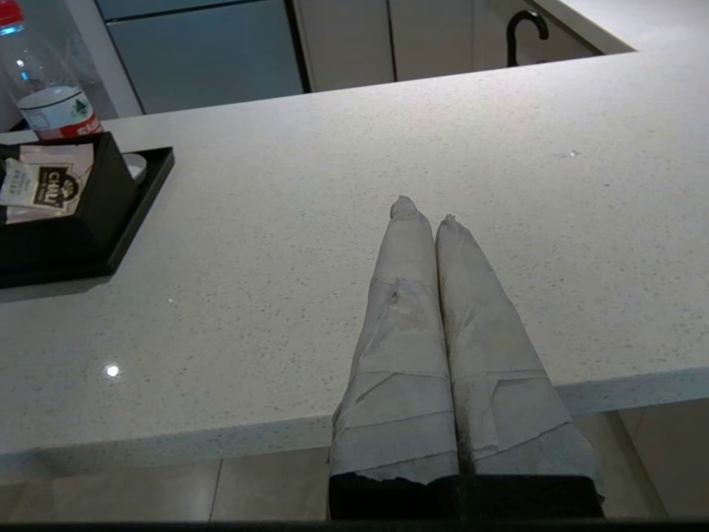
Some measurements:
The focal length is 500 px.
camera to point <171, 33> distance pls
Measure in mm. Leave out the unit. 1785
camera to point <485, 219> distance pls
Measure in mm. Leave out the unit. 474
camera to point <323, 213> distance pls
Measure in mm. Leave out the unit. 524
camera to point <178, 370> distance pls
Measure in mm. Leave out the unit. 386
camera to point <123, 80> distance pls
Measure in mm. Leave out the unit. 1897
